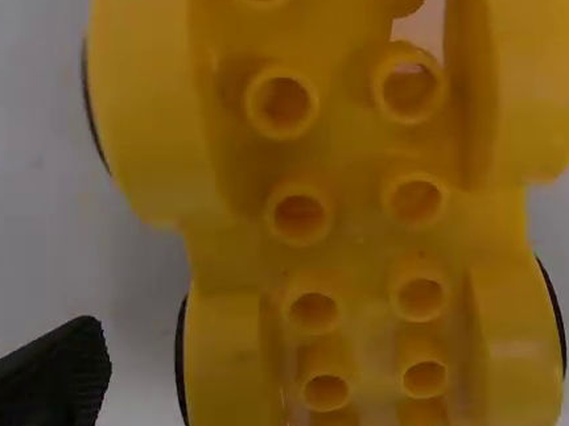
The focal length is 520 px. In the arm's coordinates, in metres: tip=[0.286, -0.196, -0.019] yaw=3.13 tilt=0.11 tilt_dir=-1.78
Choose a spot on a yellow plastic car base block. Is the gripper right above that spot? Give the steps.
Yellow plastic car base block: at (339, 164)
Where the gripper would land: (355, 342)
Error right in the image ~ -0.002 m
Error up in the image ~ 0.040 m
Image right, in the arm's axes = (cos(yaw), sin(yaw)) = (cos(3.13), sin(3.13)) = (-1.000, 0.012)
Image up, in the arm's axes = (-sin(yaw), cos(yaw)) = (-0.012, -1.000)
Move = error right * image right + error up * image up = -0.002 * (-1.000, 0.012) + 0.040 * (-0.012, -1.000) = (0.002, -0.040) m
New position = tip + move = (0.286, -0.196) + (0.002, -0.040) = (0.288, -0.236) m
Distance to move = sqrt(0.002**2 + (-0.040)**2) = 0.040 m
Lined up (within 0.02 m)? 0.040 >= 0.02, so no
